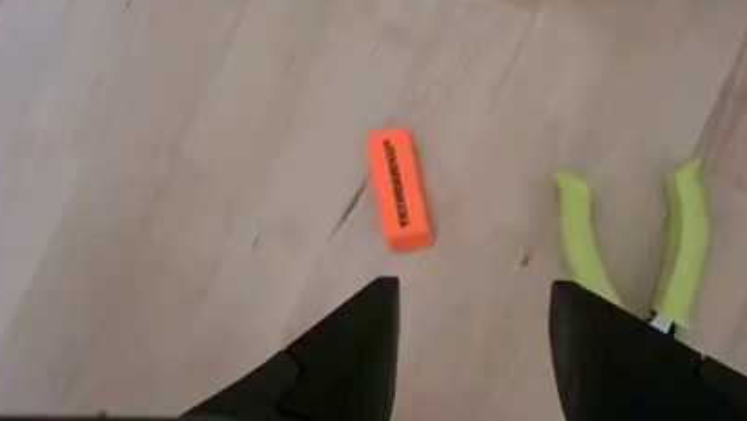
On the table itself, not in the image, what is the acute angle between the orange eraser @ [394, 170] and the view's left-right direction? 78 deg
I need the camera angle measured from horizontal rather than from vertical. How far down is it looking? 77 deg
